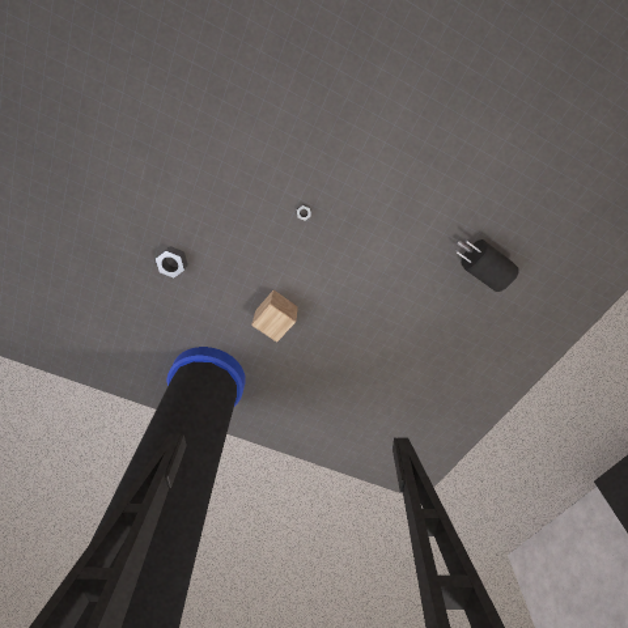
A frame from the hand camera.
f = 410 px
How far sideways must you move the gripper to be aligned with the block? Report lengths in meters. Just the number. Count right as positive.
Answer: -0.037
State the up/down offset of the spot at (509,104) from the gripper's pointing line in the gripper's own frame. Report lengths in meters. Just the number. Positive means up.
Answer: 0.079
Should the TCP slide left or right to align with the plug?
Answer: right
